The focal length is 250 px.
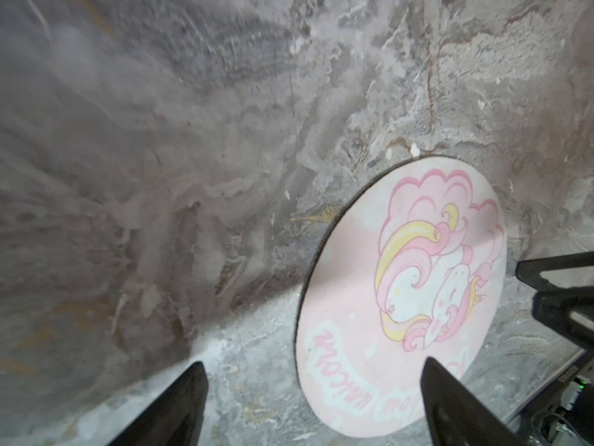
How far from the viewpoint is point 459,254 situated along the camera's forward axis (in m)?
0.16

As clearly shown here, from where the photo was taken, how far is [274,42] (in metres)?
0.10

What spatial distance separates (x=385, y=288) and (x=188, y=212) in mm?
110

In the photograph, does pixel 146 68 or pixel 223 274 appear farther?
pixel 223 274

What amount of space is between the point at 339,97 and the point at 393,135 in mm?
35

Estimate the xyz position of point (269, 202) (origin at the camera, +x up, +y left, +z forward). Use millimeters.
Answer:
(8, 11, 106)

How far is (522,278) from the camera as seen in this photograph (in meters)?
0.20

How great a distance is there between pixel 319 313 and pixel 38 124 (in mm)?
121

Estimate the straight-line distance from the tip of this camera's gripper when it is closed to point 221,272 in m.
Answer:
0.05

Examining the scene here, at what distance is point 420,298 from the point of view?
0.16 metres

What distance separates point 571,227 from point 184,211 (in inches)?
13.00

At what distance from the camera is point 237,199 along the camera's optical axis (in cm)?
10.1

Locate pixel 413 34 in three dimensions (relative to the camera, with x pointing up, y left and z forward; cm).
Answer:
(8.4, -5.6, 11.6)

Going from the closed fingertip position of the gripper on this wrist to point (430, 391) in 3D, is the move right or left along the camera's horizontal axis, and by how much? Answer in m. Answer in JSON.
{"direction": "right", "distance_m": 0.039}

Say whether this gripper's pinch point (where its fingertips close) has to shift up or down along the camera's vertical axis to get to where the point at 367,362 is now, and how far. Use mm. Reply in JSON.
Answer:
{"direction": "down", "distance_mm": 28}

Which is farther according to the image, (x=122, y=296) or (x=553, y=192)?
(x=553, y=192)

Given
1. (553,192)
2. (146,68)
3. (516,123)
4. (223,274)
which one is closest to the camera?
(146,68)

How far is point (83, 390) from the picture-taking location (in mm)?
95

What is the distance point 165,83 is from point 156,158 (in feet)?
0.07

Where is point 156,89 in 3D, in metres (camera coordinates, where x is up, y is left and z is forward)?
(0.041, 0.045, 0.085)

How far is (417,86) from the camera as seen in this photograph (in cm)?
12.3

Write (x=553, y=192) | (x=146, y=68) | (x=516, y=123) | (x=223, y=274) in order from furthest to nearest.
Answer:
(x=553, y=192), (x=516, y=123), (x=223, y=274), (x=146, y=68)

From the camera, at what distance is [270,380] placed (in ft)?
0.41

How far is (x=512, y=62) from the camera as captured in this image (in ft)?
0.48

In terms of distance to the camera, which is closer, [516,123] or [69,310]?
[69,310]

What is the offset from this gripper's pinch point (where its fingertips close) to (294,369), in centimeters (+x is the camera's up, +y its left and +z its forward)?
(-2.0, 0.8, 3.4)
